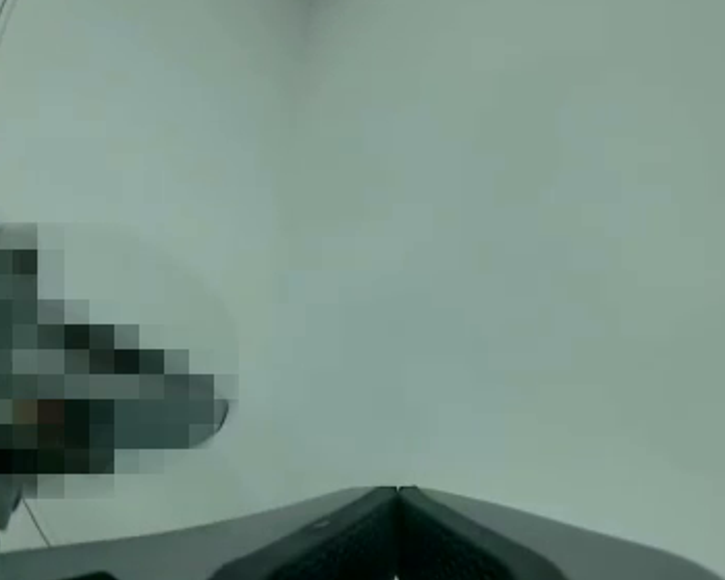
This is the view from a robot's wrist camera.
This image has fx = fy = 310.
### Range to the wall at (572, 119)? Tell me briefly.
About 358 millimeters from the camera.

### How far off is the spot at (651, 200) from whoever took this picture? Tell me briefly.
Approximately 281 millimeters.

### Which one is closer to the lens, the spot at (526, 447) or the spot at (196, 366), in this image? Answer in a sentence.
The spot at (526, 447) is nearer the lens.

